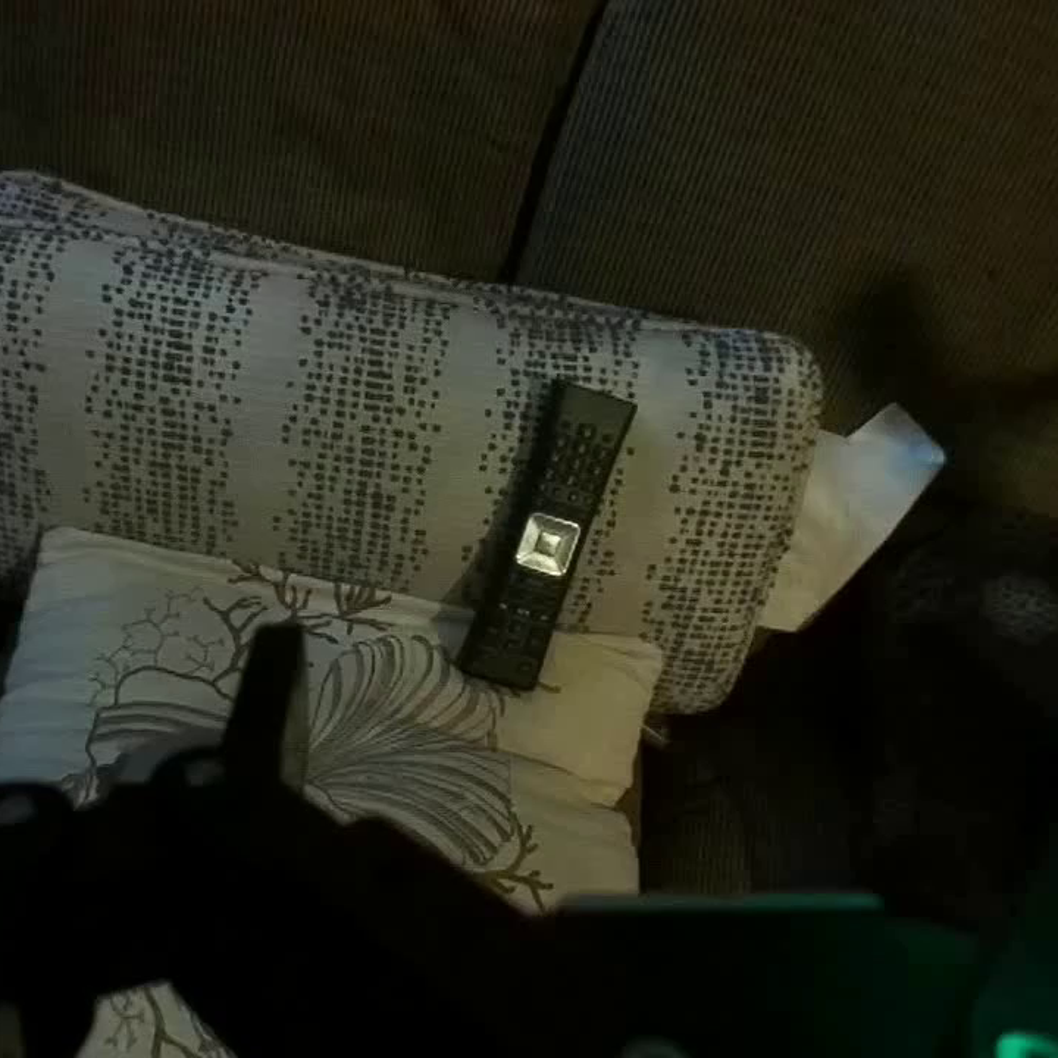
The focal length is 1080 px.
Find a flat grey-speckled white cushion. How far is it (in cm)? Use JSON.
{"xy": [200, 398], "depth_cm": 64.2}
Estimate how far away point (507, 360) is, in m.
0.65
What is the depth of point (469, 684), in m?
0.68
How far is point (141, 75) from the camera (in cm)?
71.9
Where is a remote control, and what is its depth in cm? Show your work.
Position in the image: (532, 587)
Edge pixels: (490, 681), (594, 389)
Span in pixels = sqrt((594 - 490)**2 + (681 - 389)**2) = 310 px
Actual span ~ 18.9 cm
Distance = focal length * actual span / span in pixels = 1080 * 18.9 / 310 = 65.8 cm
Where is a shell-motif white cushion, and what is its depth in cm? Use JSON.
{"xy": [393, 719], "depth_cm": 66.1}
